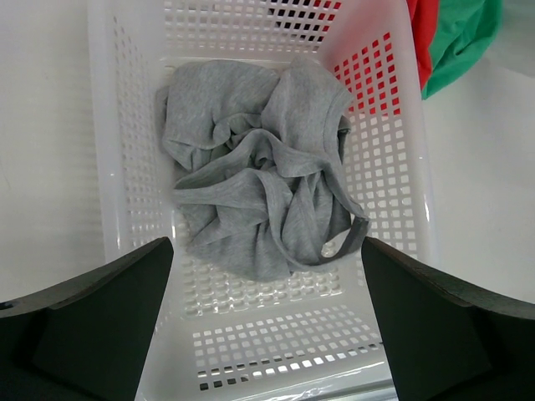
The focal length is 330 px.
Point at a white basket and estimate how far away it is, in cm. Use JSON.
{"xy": [235, 338], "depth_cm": 30.5}
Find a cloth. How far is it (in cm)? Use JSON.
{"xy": [469, 22], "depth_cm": 39.2}
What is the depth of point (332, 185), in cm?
30.7
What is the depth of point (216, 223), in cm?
30.8
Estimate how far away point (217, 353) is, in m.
0.286
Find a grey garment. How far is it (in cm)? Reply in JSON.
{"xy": [262, 198], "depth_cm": 29.8}
